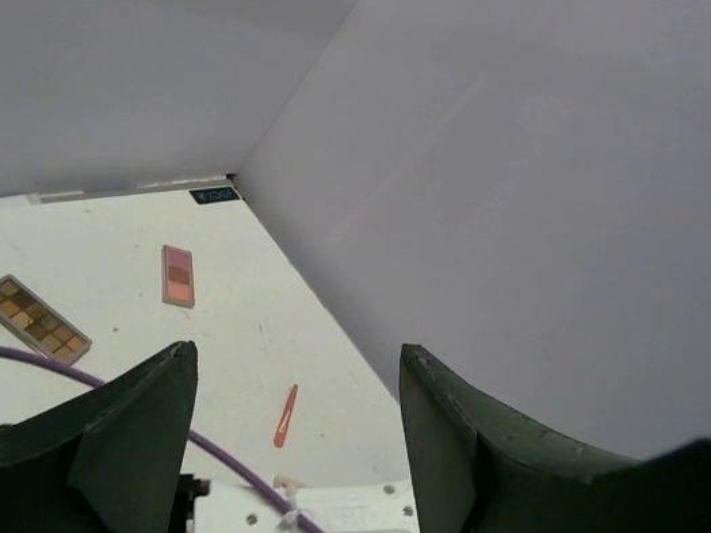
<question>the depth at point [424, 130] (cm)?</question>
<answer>86.9 cm or so.</answer>
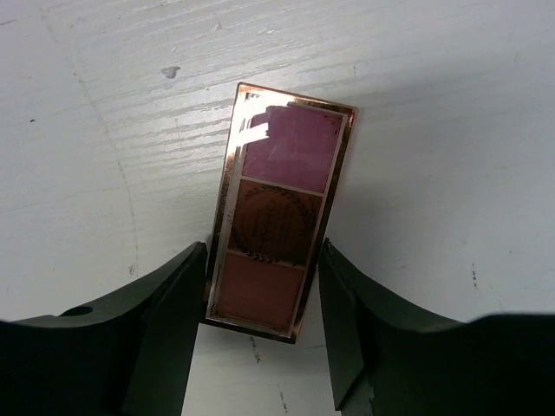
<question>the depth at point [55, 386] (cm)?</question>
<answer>5.3 cm or so.</answer>
